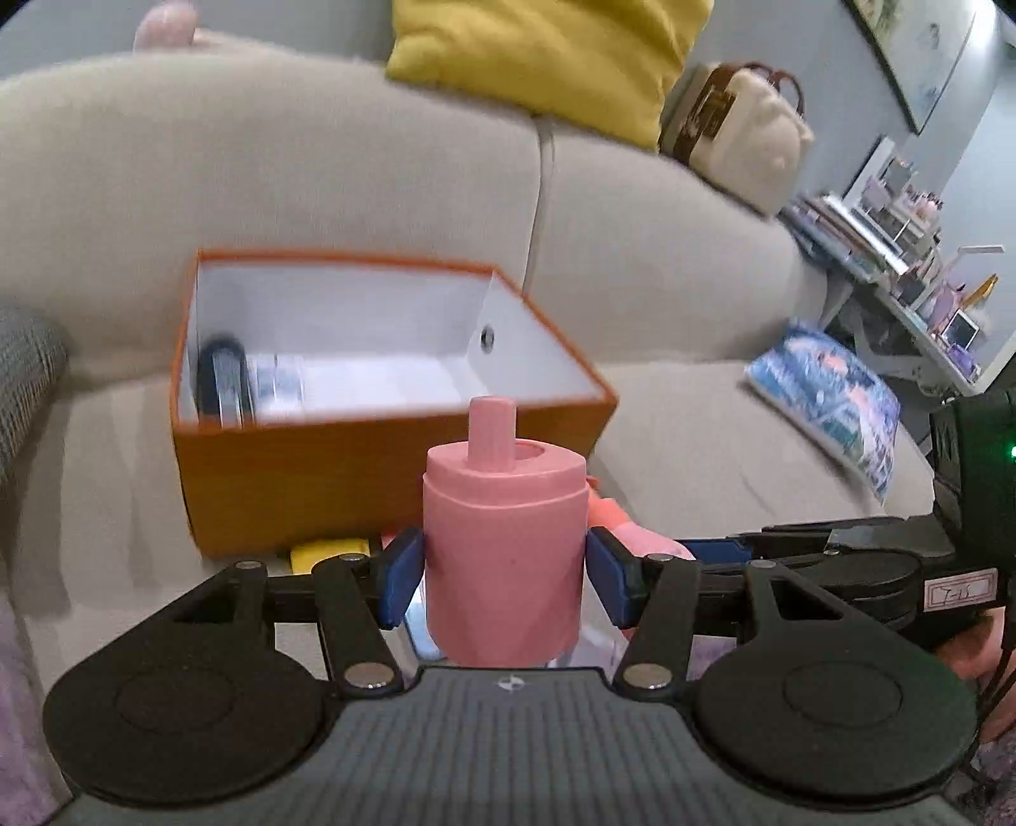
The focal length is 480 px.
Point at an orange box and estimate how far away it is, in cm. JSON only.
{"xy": [356, 471], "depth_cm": 25.5}
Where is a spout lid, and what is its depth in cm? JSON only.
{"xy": [505, 547], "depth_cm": 11.7}
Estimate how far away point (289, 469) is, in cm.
22.7
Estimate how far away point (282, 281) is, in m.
0.361
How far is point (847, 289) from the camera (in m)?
1.017
